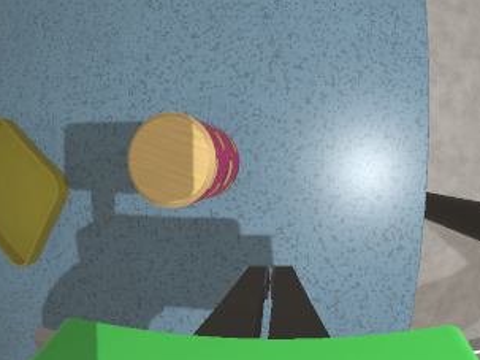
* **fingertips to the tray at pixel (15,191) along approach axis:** 0.221 m
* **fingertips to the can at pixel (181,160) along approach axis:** 0.119 m
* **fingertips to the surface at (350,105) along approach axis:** 0.235 m
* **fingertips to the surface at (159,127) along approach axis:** 0.125 m
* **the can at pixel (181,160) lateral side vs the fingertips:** left
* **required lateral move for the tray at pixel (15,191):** left
